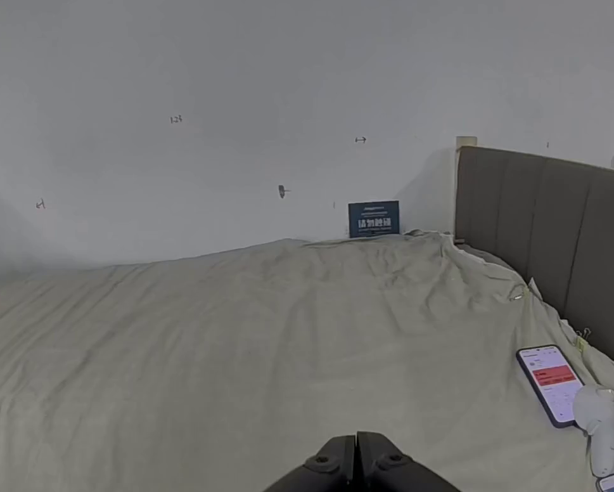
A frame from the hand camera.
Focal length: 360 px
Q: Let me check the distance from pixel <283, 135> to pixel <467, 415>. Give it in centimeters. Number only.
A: 99.9
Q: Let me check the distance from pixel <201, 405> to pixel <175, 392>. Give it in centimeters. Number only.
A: 5.9
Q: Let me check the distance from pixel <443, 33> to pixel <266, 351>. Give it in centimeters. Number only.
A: 114.5
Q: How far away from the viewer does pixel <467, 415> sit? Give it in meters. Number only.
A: 0.401
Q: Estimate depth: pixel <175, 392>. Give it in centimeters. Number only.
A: 51.5
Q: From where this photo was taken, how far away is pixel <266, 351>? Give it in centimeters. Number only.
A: 60.4
